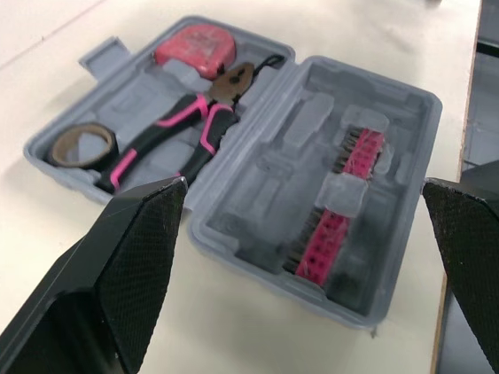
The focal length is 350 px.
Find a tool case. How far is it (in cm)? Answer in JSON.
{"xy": [251, 200], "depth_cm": 22.7}
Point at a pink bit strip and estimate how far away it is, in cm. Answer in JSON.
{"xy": [200, 104], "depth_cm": 26.4}
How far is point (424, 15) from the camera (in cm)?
40.9
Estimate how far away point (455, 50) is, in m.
0.370
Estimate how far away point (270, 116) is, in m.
0.266
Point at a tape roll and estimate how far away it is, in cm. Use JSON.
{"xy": [66, 143], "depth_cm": 24.4}
